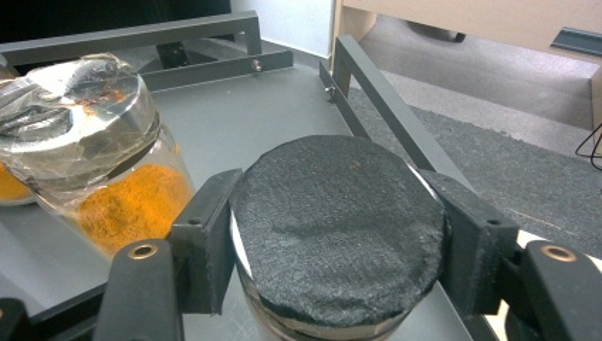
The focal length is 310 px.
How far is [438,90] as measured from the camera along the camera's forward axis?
1610 mm

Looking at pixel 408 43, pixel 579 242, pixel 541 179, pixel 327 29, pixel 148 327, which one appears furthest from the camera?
pixel 408 43

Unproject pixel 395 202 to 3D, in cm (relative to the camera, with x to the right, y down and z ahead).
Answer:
(2.4, 0.8, 8.0)

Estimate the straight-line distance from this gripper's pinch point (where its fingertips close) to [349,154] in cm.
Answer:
2.5

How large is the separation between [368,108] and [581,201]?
917 mm

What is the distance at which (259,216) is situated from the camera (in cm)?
7.5

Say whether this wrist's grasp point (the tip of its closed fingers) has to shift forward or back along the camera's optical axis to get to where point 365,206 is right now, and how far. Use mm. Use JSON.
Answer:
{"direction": "back", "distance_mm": 34}

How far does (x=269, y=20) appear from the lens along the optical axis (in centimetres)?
179.4

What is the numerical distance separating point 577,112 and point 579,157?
318 millimetres

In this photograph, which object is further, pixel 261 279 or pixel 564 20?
pixel 564 20

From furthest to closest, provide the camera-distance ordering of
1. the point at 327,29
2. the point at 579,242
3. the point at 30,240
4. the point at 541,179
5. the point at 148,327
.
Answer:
the point at 327,29, the point at 541,179, the point at 579,242, the point at 30,240, the point at 148,327

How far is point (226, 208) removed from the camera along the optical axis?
81 millimetres

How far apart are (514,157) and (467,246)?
5.008ft

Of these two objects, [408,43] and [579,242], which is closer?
[579,242]

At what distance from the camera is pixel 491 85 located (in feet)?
5.35

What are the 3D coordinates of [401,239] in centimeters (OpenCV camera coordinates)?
(2.4, 1.6, 7.2)

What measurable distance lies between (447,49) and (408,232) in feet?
6.99

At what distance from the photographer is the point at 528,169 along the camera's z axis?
4.177 ft

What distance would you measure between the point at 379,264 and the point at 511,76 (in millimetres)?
2062

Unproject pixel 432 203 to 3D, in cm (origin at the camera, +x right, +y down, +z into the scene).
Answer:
(3.4, 0.9, 8.0)

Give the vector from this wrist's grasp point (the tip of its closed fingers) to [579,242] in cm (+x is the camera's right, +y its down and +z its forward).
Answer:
(96.0, 24.1, 95.3)

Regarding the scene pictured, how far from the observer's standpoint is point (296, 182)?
0.08 meters

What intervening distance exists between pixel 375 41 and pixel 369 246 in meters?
2.08

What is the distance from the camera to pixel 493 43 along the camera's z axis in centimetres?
190.9

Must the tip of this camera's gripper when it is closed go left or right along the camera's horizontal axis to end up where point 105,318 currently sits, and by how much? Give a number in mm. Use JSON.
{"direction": "left", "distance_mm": 40}

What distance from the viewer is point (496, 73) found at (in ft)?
5.59

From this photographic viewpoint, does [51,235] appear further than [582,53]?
No
